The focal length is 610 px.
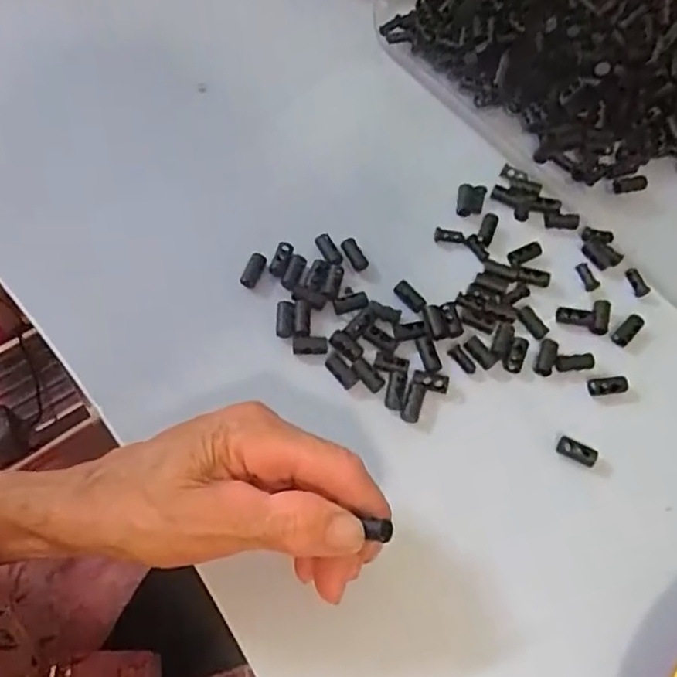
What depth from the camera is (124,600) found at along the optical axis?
1.264 feet

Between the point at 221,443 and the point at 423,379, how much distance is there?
4.62 inches

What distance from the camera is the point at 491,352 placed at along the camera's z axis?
318 millimetres

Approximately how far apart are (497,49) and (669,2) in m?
0.100

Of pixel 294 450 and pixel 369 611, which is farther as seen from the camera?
pixel 369 611

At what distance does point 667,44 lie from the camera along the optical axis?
1.192 feet

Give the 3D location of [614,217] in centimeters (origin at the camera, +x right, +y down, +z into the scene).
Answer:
(16.0, -7.0, 35.6)

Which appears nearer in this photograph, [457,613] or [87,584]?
[457,613]

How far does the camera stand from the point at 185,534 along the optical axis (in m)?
0.216

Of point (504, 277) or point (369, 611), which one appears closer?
point (369, 611)

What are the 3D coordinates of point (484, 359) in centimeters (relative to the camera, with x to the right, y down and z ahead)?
(7.5, 1.1, 31.8)

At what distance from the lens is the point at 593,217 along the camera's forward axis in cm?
35.6

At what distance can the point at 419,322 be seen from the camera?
1.055ft

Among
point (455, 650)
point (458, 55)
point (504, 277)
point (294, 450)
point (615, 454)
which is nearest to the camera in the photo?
point (294, 450)

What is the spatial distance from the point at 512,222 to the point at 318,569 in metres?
0.224

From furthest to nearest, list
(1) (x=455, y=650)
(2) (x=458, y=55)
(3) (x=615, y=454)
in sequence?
1. (2) (x=458, y=55)
2. (3) (x=615, y=454)
3. (1) (x=455, y=650)

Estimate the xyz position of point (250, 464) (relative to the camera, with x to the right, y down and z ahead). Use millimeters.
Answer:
(-34, 48, 235)

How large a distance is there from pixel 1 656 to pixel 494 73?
0.438 metres

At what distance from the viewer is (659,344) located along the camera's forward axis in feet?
1.079

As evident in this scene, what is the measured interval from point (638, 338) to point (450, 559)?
15.5 centimetres

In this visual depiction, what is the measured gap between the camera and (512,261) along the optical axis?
0.342m

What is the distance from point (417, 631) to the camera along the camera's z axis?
270mm

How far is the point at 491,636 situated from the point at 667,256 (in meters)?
0.228
